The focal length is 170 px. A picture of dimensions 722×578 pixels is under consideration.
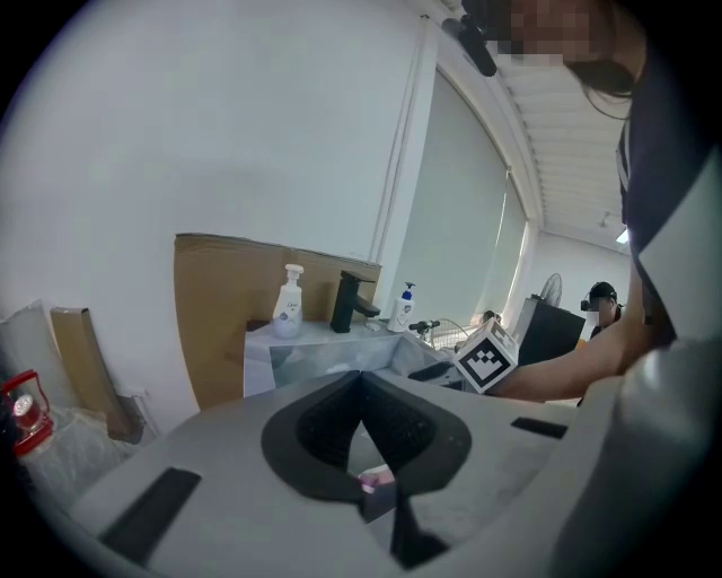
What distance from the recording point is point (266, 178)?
36.5 cm

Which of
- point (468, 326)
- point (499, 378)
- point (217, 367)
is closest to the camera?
point (499, 378)

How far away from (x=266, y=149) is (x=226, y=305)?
422 millimetres

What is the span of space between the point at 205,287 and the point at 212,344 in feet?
0.552

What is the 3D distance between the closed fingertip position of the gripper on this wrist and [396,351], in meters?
0.493

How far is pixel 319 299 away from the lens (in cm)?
50.8

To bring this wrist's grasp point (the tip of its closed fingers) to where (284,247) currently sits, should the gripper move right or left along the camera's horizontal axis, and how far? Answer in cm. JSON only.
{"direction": "left", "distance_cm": 20.8}

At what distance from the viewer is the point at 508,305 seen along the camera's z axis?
2.965 metres

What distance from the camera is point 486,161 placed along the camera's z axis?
1.203 m

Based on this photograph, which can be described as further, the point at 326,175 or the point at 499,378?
the point at 326,175

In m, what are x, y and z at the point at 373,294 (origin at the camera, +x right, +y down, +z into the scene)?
(0.051, 0.019, 0.621)

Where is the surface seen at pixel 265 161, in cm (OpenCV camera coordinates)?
(-24.4, -32.9, 34.7)

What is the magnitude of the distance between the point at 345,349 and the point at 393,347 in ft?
0.601

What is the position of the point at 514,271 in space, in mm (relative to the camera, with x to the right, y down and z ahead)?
(3012, -338, 2637)

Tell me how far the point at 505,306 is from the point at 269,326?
4187mm

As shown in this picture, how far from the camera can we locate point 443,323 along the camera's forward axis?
1.576 metres

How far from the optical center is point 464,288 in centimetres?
151.9

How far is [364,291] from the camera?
59.2cm

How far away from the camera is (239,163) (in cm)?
31.5

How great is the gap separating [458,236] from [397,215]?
93.6cm

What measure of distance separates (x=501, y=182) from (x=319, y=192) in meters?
2.277

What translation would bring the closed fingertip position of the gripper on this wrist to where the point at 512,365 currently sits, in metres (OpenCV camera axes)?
(0.189, 0.045, 0.055)

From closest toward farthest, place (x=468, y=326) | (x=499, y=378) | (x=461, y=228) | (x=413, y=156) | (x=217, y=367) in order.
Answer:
(x=499, y=378)
(x=217, y=367)
(x=413, y=156)
(x=461, y=228)
(x=468, y=326)

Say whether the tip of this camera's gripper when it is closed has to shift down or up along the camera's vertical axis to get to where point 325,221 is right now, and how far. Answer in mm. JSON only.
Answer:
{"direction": "up", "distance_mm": 254}

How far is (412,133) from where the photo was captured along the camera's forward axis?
1.673ft

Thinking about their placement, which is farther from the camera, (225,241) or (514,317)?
(514,317)
